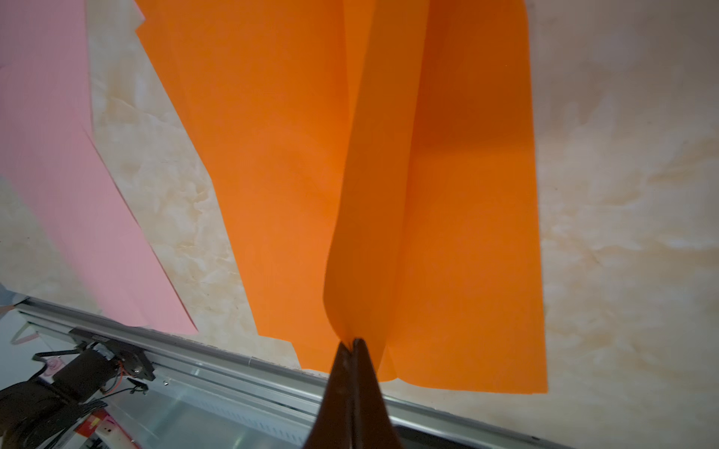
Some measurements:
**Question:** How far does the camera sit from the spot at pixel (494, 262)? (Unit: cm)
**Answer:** The camera is 15.3 cm from the spot at pixel (494, 262).

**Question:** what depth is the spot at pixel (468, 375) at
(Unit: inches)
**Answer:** 7.8 in, roughly.

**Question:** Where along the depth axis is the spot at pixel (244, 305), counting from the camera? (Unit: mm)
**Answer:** Roughly 263 mm from the viewpoint.

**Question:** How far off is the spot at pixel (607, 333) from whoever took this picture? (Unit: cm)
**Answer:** Maybe 15.2 cm.

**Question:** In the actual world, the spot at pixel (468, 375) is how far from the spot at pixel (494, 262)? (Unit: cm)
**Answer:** Close to 10.3 cm.

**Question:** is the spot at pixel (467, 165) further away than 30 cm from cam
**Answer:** no

